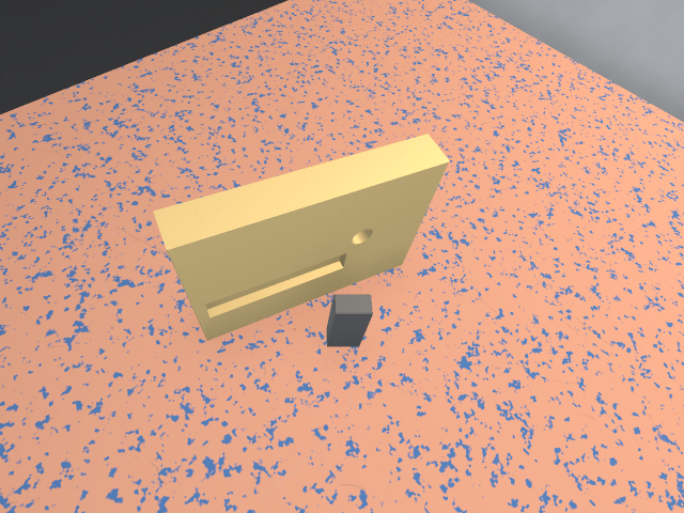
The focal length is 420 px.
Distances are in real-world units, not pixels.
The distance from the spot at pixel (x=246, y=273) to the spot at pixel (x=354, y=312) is 7 cm.
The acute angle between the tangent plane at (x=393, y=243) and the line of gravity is 0°.
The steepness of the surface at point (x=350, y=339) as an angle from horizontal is 90°.
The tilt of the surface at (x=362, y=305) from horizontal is 0°.
